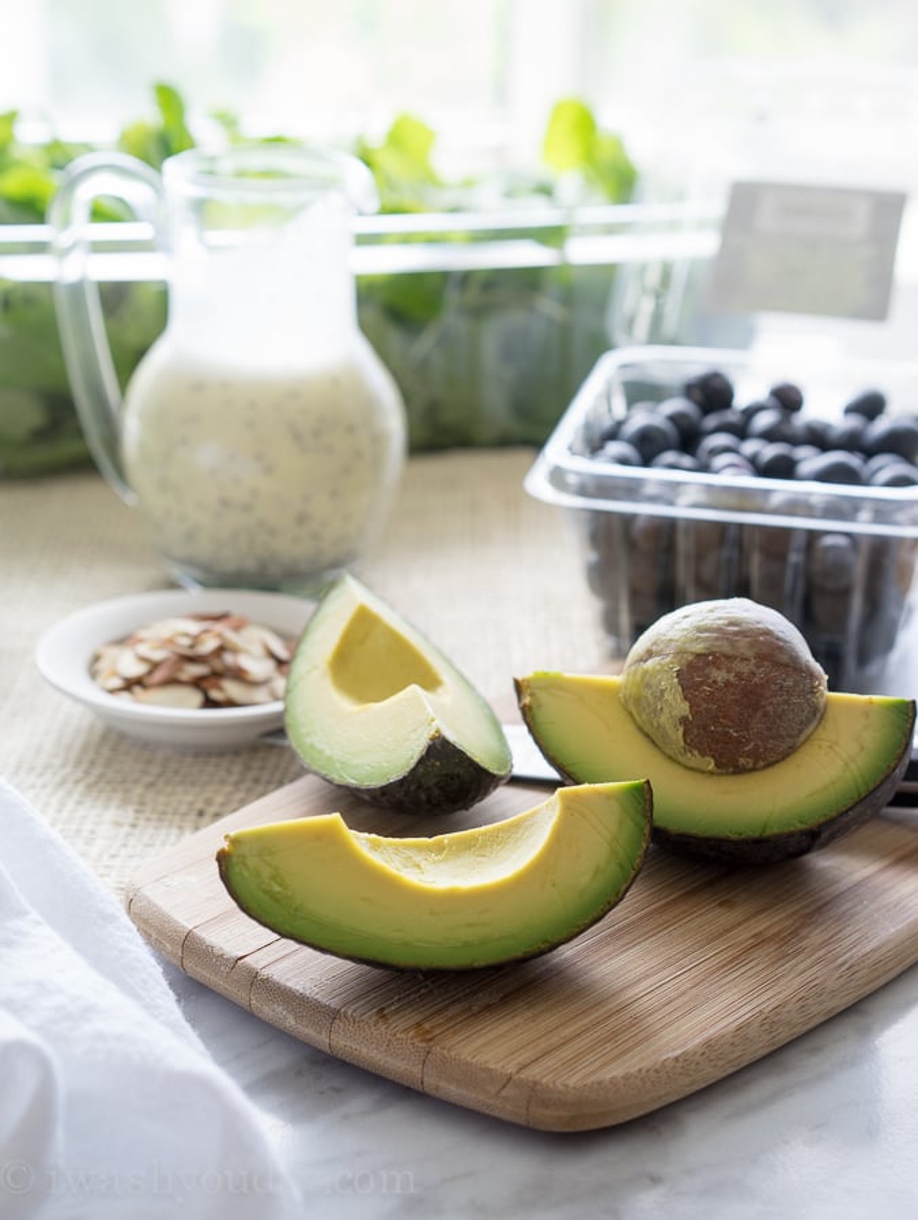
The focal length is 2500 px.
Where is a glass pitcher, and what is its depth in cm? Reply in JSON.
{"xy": [237, 363], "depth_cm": 90.9}
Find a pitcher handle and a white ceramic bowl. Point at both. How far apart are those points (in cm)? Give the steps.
Pitcher handle: at (86, 294), depth ≈ 94.6 cm
White ceramic bowl: at (158, 720), depth ≈ 82.1 cm
Gap in the image plane ≈ 16.1 cm
Depth gap = 94.6 - 82.1 = 12.5 cm
Total distance = √(gap in the image plane² + depth gap²) = √(16.1² + 12.5²) = 20.4 cm
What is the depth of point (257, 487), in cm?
91.3
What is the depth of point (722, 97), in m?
1.070
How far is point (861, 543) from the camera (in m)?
0.837
